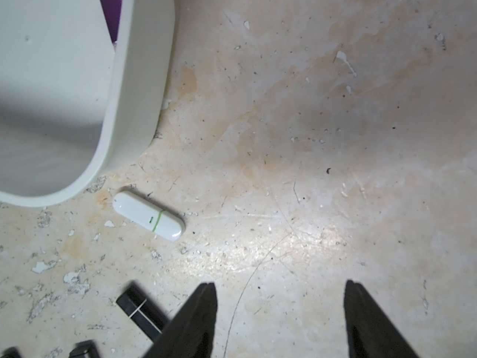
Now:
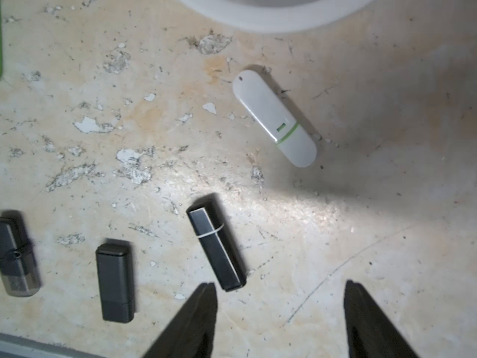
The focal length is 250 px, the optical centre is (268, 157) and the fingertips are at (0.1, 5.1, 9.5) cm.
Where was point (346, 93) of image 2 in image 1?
[187, 179]
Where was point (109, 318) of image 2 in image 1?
out of view
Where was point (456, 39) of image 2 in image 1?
[235, 119]
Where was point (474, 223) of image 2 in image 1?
[313, 228]
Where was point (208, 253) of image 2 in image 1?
[141, 327]
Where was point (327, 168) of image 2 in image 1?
[197, 232]
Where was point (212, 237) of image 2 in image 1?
[138, 314]
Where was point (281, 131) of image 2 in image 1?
[152, 222]
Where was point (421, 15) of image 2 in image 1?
[208, 115]
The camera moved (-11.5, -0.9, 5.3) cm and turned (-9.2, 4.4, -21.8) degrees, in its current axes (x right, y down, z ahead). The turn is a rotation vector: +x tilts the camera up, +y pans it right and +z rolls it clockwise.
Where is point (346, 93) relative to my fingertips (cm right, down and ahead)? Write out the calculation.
Same point in image 1: (187, 179)
Lens distortion: small
Corrected for the turn = (187, 179) rotated by (9.2, -4.4, 21.8) degrees = (170, 103)
Parallax in x = 170 - 346 = -176 px
Pixels from centre = 170 - 268 = -98 px
Depth = (focal length · move right - pixels from centre · move ahead) / parallax = (250 · (-11.5) - (-98) · 5.3) / (-176) = (-2875 - (-519.4)) / (-176) = -2355.6 / (-176) = 13.4 cm
Right of the camera ≈ 4.2 cm
Down from the camera ≈ -3.2 cm
Offset = (right, down, depth) - fingertips = (4.2, -3.2, 13.4) - (0.1, 5.1, 9.5) = (4.1, -8.3, 3.9) cm
Between the fingers? no
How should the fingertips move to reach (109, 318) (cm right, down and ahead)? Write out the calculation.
Same point in image 1: out of view, so can't triangulate
Depth ≈ 17.2 cm
Right of the camera ≈ -11.0 cm
Down from the camera ≈ 10.4 cm
Offset = (right, down, depth) - fingertips = (-11.0, 10.4, 17.2) - (0.1, 5.1, 9.5) = (-11.1, 5.3, 7.7) cm
Between the fingers? no
